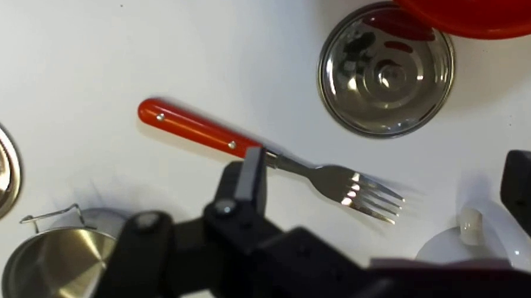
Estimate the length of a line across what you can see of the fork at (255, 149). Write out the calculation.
Real size ≈ 20.3 cm
Opposite edges: (140, 103), (401, 208)
Size in pixels = √((401 - 140)² + (208 - 103)²) = 281 px
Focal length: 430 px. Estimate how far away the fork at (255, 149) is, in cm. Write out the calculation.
Distance from the camera = focal length × real size / size in pixels = 430 × 20.3 / 281 = 31.1 cm
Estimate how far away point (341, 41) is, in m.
0.292
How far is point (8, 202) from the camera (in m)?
0.312
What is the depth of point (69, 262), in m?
0.327
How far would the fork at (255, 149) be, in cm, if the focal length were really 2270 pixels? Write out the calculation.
Distance from the camera = focal length × real size / size in pixels = 2270 × 20.3 / 281 = 164.0 cm
